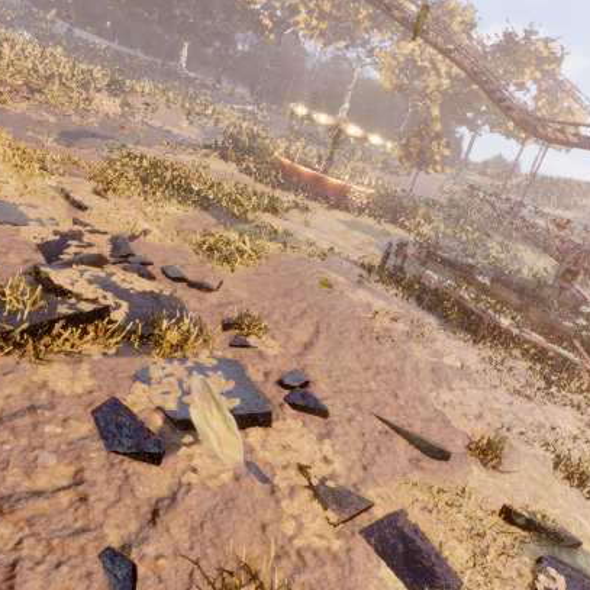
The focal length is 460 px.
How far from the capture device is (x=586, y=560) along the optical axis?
6.24 meters

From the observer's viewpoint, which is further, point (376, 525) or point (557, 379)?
point (557, 379)

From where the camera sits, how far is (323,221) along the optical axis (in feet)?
74.4

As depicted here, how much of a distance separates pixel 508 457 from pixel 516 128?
57587mm

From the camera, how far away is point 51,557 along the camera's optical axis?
4378 mm

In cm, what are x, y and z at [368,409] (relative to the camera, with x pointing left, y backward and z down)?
(-133, -814, 198)

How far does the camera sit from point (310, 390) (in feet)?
26.7

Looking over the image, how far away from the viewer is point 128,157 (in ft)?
63.6

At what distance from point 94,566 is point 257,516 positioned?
162 centimetres

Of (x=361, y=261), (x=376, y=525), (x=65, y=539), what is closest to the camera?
(x=65, y=539)

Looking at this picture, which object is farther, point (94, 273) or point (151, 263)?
point (151, 263)

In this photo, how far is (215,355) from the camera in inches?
323

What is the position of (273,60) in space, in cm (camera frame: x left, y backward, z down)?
(301, -6861, -3547)

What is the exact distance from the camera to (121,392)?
6619 millimetres

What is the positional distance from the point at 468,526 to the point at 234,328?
5256 millimetres

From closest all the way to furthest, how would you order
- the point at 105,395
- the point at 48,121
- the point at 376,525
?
1. the point at 376,525
2. the point at 105,395
3. the point at 48,121

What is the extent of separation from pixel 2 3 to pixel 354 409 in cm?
10262

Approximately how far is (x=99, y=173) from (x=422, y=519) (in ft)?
47.5

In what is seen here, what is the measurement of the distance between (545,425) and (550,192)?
214ft

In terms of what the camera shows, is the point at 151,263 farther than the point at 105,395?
Yes

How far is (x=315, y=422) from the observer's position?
24.0ft

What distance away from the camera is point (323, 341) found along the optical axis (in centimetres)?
1001

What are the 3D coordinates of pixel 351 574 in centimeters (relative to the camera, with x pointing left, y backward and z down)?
(-63, -501, 291)
